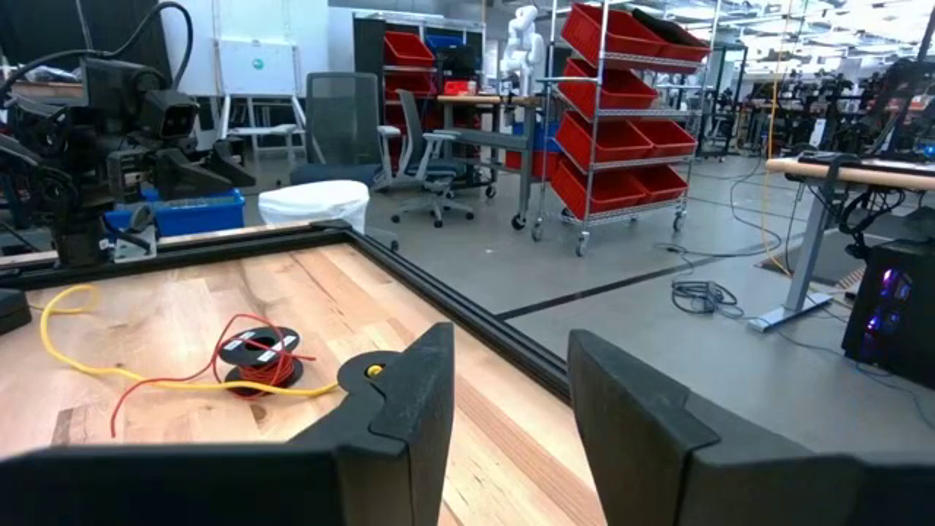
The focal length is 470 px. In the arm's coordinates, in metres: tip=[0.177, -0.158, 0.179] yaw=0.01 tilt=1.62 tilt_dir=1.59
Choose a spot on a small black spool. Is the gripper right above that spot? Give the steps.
Small black spool: pixel (241, 355)
Where the gripper would land: below the image
Error right in the image ≈ -0.202 m
Error up in the image ≈ 0.259 m
Image right, in the arm's axes = (cos(yaw), sin(yaw)) = (cos(0.01), sin(0.01)) = (1.000, 0.010)
Image up, in the arm's axes = (-sin(yaw), cos(yaw)) = (-0.010, 1.000)
Move = error right * image right + error up * image up = -0.202 * (1.000, 0.010) + 0.259 * (-0.010, 1.000) = (-0.205, 0.257) m
New position = tip + move = (0.177, -0.158) + (-0.205, 0.257) = (-0.028, 0.099) m
Distance to move = sqrt((-0.205)^2 + 0.257^2) = 0.329 m
Lined up (within 0.02 m)? 0.329 >= 0.02, so no
